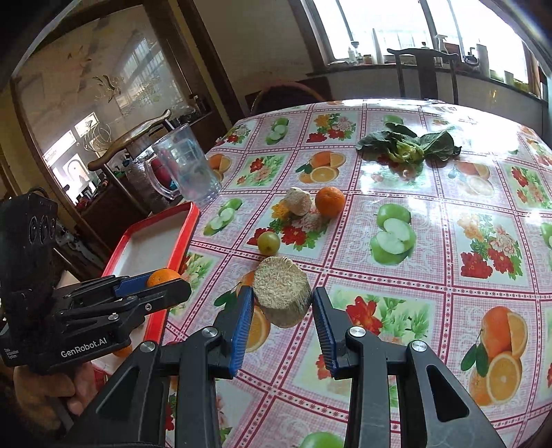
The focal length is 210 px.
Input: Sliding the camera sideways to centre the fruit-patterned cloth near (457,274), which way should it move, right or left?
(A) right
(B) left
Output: A
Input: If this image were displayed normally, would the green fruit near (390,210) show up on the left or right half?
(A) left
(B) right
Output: B
